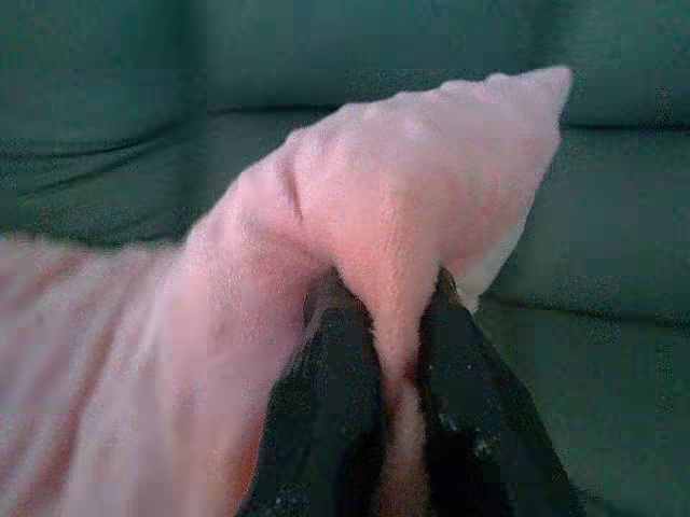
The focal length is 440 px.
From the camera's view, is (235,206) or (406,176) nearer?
(406,176)

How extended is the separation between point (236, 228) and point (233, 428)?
4.7 centimetres

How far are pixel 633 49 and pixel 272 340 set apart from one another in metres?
0.558

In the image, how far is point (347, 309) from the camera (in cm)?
7.3

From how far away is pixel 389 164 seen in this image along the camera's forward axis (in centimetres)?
8.8

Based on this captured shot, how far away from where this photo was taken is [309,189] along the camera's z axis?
0.324 ft

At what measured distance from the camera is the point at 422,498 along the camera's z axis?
0.207 ft

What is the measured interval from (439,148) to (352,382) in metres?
0.061

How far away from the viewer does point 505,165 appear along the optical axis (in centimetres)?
11.9

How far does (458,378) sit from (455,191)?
0.047 meters

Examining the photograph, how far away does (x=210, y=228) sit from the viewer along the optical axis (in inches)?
4.48

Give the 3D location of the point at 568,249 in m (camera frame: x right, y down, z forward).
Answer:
(0.280, -0.008, 0.544)

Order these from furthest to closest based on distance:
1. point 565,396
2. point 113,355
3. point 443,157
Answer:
point 565,396 → point 113,355 → point 443,157

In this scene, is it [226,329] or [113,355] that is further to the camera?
[113,355]

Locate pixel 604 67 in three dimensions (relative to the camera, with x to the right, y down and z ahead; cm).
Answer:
(29.2, -21.4, 48.7)

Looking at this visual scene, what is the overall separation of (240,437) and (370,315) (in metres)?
0.034

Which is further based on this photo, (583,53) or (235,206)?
(583,53)

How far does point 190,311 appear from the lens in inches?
4.09

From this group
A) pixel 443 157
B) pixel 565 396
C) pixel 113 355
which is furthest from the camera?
pixel 565 396

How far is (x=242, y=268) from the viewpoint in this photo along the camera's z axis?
0.101 m

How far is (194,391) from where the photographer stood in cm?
9.2

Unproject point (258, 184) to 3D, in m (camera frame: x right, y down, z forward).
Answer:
(-0.022, -0.018, 0.110)

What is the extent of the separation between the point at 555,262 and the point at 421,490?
553mm
